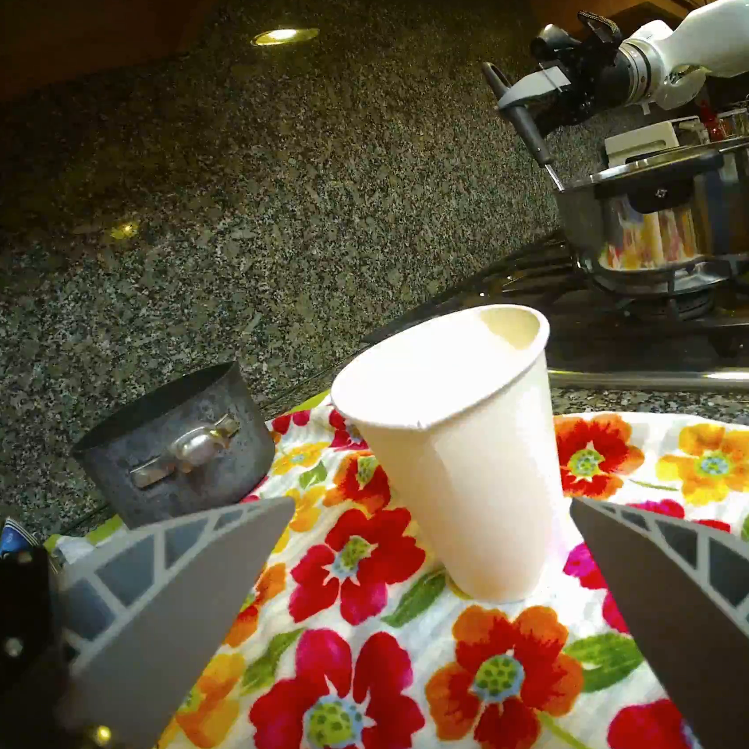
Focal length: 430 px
front-most of the handle located at (204, 441), the cup located at (472, 493): The cup
longest extent of the cup located at (472, 493): 10.5 cm
width of the cup located at (472, 493) in scene: 6.5 cm
